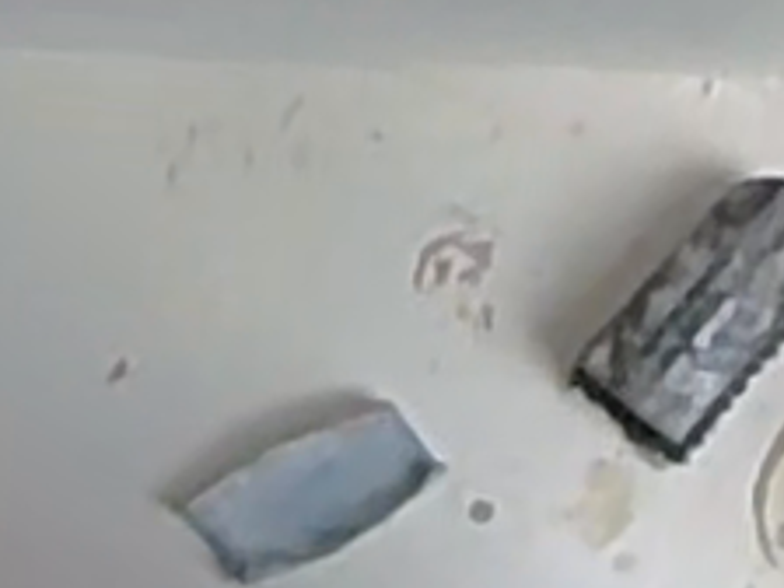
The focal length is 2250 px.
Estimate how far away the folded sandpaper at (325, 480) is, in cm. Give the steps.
Edges: (209, 554), (416, 431)
True size ≈ 10.3 cm
Apparent size = sqrt((416 - 209)^2 + (554 - 431)^2) = 241 px
Distance = focal length * true size / apparent size = 2250 * 10.3 / 241 = 96.2 cm
